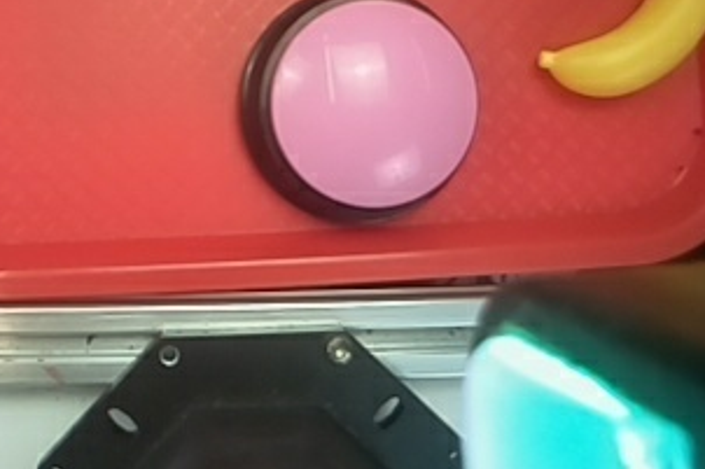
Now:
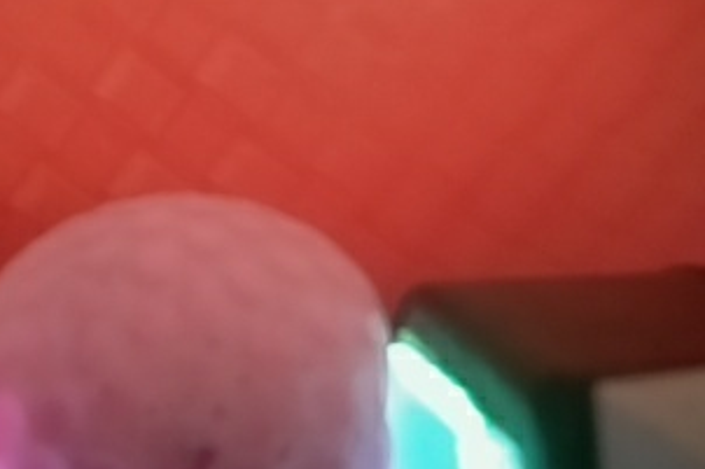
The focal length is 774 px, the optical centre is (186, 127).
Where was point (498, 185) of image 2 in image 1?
out of view
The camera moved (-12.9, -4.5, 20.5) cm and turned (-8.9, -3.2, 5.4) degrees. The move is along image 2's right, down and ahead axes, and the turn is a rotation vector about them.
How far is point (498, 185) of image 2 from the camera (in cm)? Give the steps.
Same point in image 1: out of view, so can't triangulate
Depth: about 8.6 cm
